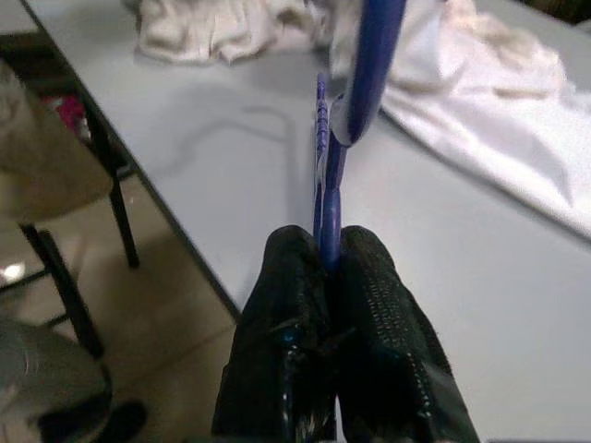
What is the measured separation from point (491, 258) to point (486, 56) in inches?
7.57

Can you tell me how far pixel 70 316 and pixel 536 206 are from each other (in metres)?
0.935

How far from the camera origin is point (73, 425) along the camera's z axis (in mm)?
449

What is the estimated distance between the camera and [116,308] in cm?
88.6

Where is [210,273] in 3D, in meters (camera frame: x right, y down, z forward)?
(-0.039, 0.028, 0.178)

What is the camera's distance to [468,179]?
242 millimetres

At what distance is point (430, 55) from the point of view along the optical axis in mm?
282

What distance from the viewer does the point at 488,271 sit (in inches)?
7.71

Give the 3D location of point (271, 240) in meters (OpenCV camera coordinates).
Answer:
(-0.005, 0.006, 0.085)

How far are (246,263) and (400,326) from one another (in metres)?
0.125

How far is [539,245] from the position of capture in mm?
215

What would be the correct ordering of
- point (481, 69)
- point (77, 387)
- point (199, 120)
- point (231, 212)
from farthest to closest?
point (77, 387)
point (481, 69)
point (199, 120)
point (231, 212)

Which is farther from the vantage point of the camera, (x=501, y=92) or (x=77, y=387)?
(x=77, y=387)

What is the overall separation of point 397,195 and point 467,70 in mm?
148

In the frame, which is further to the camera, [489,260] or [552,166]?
[552,166]

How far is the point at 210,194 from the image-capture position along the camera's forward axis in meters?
0.203

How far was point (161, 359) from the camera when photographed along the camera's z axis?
83.0cm

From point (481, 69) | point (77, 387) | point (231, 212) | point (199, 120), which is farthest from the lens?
point (77, 387)

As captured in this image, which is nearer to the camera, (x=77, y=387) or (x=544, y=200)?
(x=544, y=200)

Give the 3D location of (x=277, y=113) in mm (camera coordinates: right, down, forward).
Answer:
(-10, -72, 260)

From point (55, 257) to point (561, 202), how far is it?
3.302 ft

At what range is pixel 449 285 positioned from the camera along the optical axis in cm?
18.5

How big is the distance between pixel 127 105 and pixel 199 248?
0.122 m
